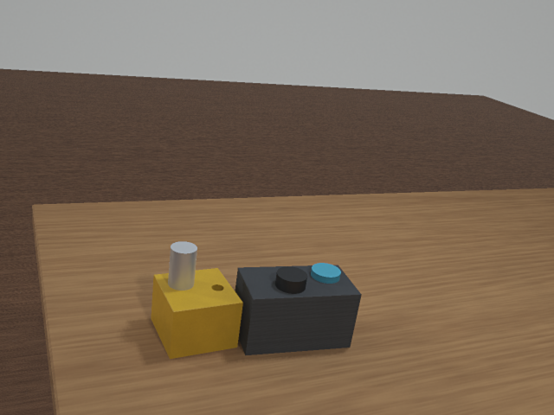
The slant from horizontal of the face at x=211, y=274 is 0 degrees.
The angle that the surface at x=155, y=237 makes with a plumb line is 90 degrees.
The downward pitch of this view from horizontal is 22 degrees.
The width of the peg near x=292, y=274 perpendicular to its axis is 3 cm.
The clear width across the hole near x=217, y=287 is 1 cm.
